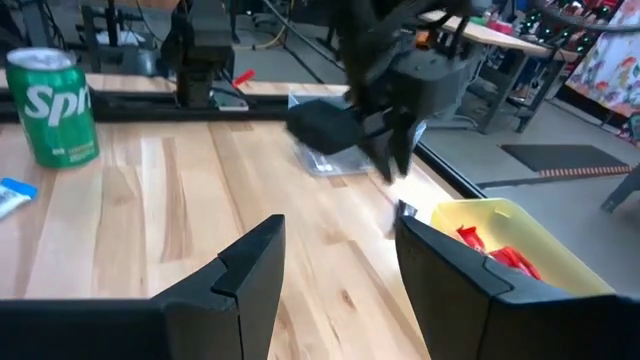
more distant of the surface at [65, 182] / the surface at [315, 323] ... The surface at [65, 182].
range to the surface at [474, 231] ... 36.9 cm.
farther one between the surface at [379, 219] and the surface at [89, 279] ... The surface at [379, 219].
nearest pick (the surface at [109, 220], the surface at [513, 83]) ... The surface at [109, 220].
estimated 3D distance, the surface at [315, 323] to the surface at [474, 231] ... 20.8 cm.
